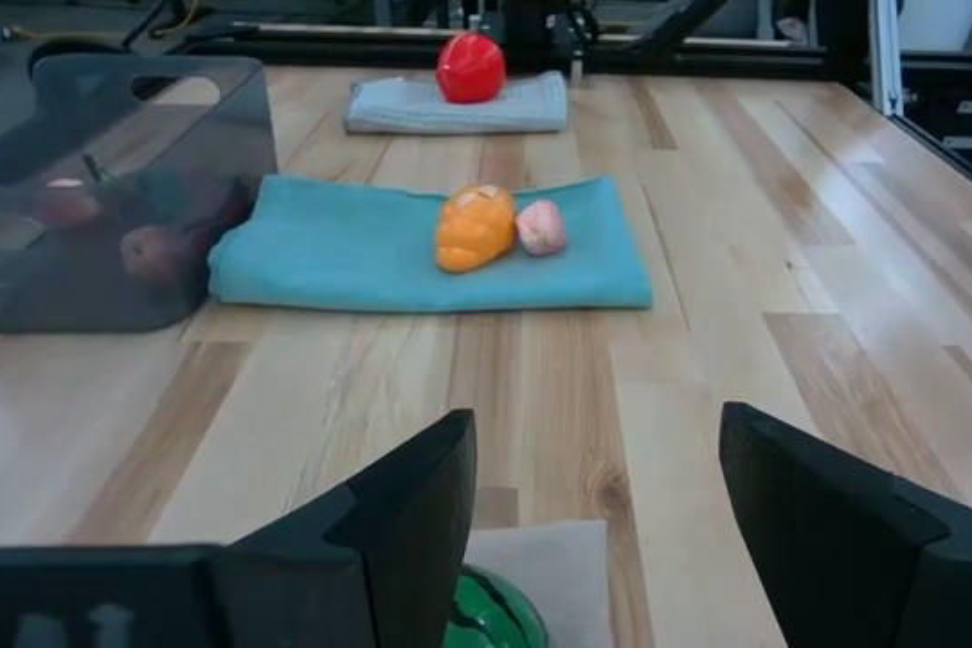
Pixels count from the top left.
> Need to know: does aligning with the teal cloth seen at (323,261) require a leftward move of the jaws?
Yes
> How far is it, along the gripper's heading, from the fingertips to the teal cloth seen at (323,261) in inches? Digits only.
8.5
